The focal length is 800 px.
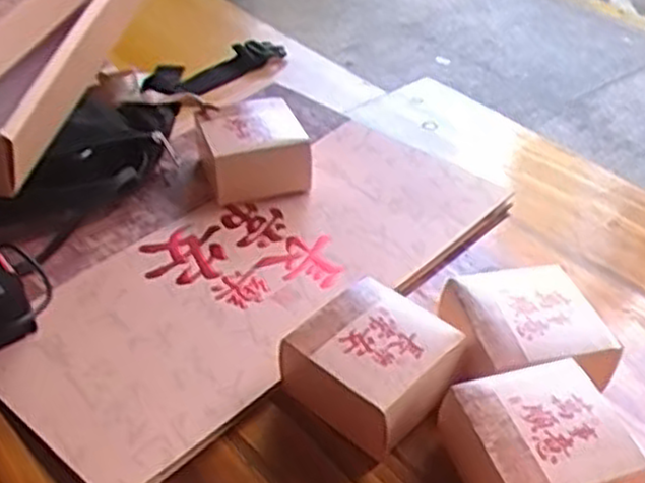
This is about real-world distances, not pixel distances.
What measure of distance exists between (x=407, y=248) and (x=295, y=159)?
12.9cm

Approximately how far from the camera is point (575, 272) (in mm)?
636

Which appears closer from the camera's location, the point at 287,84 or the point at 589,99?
the point at 287,84

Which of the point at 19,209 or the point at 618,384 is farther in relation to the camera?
the point at 19,209

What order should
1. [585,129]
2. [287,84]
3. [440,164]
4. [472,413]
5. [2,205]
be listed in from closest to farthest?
[472,413], [2,205], [440,164], [287,84], [585,129]

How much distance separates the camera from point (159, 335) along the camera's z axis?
58.4cm

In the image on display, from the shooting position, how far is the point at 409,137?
0.82 m

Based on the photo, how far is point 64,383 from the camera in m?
0.54

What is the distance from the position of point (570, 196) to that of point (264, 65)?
39.9 cm

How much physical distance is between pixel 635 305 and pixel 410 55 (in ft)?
7.67

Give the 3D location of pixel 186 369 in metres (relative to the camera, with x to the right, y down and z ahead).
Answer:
(-0.094, 0.089, 0.557)

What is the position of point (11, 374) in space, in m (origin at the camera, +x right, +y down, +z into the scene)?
(-0.215, 0.092, 0.555)

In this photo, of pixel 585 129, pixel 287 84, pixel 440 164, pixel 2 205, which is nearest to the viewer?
pixel 2 205

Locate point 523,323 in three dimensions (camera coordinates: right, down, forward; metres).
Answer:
(0.132, 0.054, 0.525)

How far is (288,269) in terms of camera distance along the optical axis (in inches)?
25.44

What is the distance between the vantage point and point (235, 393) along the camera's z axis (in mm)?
531

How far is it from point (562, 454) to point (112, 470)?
26.1 cm

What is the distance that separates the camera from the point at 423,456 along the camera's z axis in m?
0.52

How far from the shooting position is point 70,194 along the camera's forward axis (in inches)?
27.47

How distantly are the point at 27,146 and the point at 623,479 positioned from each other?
0.47m

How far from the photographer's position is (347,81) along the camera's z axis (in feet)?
3.02

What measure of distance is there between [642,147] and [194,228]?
6.495 feet

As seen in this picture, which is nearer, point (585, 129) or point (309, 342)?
point (309, 342)
